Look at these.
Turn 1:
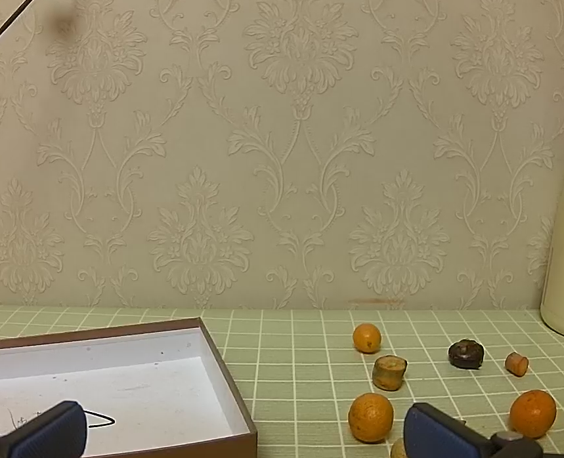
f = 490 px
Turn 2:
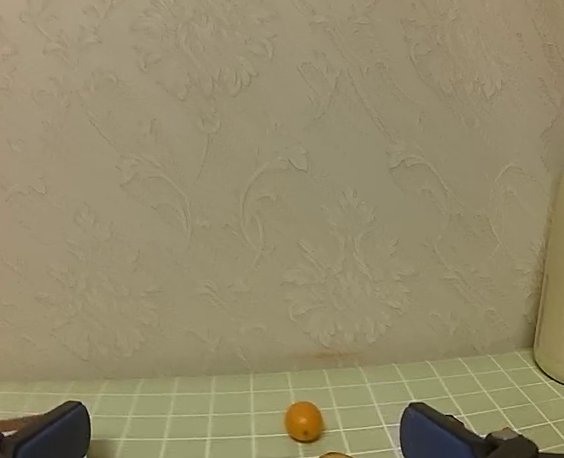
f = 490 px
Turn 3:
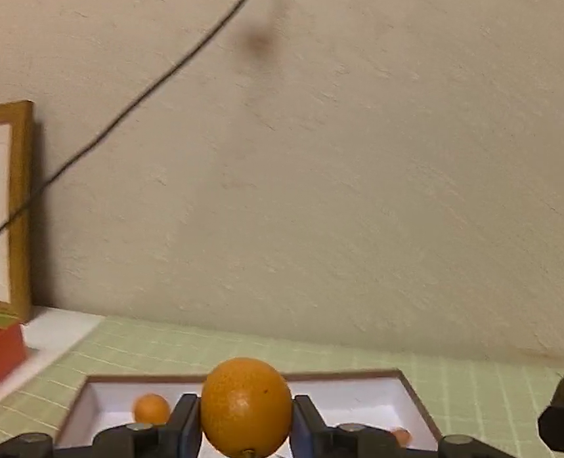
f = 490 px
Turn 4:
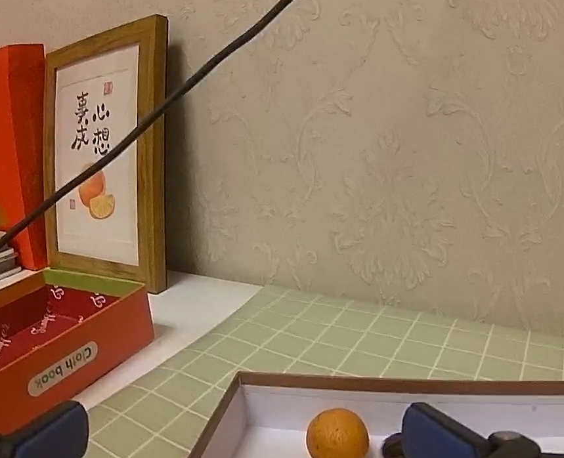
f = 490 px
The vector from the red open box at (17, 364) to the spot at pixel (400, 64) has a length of 44 centimeters.
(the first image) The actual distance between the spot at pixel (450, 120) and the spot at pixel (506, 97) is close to 9 centimeters.
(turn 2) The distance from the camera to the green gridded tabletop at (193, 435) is 38 centimeters.
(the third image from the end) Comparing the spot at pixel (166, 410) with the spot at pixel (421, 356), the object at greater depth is the spot at pixel (421, 356).
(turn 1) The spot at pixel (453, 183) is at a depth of 63 centimeters.
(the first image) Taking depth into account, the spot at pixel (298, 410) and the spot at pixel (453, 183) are 38 centimeters apart.
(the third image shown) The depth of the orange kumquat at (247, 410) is 14 centimeters.
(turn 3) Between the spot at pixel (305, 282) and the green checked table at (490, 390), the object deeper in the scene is the spot at pixel (305, 282).
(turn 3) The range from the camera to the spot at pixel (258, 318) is 68 centimeters.
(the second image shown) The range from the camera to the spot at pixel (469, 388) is 44 centimeters.
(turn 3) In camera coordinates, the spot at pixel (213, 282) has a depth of 69 centimeters.
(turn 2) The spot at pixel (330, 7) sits 45 centimeters from the camera.
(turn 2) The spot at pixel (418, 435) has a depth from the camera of 12 centimeters.
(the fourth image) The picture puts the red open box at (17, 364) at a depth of 32 centimeters.
